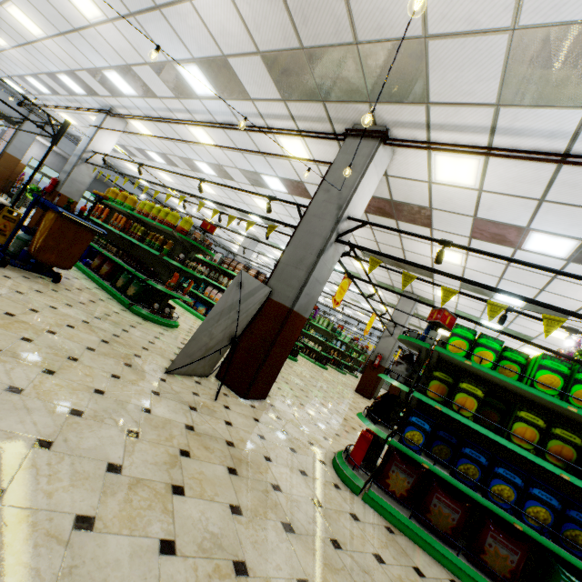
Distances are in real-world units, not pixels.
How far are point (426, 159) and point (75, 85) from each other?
466 inches

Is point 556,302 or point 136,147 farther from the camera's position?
point 136,147

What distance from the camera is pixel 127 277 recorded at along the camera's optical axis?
6.61 metres

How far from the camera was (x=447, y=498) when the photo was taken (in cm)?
302

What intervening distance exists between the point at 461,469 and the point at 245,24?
653cm

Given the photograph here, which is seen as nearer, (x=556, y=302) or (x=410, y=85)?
(x=410, y=85)

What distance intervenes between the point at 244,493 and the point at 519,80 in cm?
509

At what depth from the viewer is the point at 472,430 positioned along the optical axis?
3498mm

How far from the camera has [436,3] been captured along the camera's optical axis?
3037mm

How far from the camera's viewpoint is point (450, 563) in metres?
2.78

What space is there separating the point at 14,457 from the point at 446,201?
6.93m

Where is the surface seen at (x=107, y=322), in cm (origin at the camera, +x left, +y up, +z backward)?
(292, -50, -463)

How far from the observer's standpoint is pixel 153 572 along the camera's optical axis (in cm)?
141

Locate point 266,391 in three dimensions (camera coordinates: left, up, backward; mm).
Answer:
(403, -1681, -4867)

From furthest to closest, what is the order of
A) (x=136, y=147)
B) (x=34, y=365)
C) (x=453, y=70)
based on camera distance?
(x=136, y=147), (x=453, y=70), (x=34, y=365)

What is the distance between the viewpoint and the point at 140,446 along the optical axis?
2219mm

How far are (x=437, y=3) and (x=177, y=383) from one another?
5187 millimetres

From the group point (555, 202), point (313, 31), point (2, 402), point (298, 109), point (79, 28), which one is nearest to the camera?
point (2, 402)

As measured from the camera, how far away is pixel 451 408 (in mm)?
3201

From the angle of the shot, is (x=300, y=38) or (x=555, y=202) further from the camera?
(x=555, y=202)

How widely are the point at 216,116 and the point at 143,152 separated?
800cm

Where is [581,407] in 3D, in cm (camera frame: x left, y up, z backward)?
(-277, -111, -277)

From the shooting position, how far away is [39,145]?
1892 centimetres
